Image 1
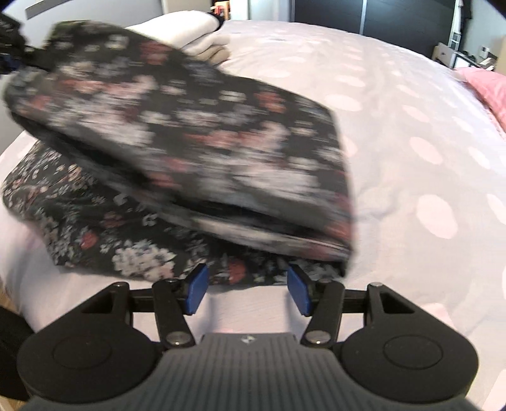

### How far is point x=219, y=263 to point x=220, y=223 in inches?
1.7 inches

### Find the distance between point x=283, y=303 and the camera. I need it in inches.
7.0 inches

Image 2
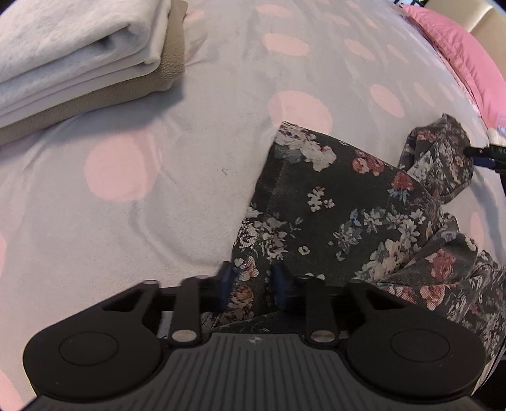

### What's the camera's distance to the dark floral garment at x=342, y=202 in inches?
6.0 inches

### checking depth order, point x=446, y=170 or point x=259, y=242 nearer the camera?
point x=259, y=242

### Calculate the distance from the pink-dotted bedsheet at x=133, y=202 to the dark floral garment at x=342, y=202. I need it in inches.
5.9 inches

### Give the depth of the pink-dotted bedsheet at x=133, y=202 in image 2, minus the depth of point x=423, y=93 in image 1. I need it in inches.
-11.6 inches

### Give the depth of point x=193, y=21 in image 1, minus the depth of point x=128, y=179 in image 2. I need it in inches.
9.1 inches

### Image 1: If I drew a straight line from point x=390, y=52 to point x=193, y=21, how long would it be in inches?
33.3 inches

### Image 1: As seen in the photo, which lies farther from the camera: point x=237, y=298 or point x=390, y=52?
point x=390, y=52

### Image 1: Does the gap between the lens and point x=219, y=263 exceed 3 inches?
yes

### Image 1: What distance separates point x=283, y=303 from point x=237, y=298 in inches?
1.4 inches

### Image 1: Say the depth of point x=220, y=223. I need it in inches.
6.1 inches

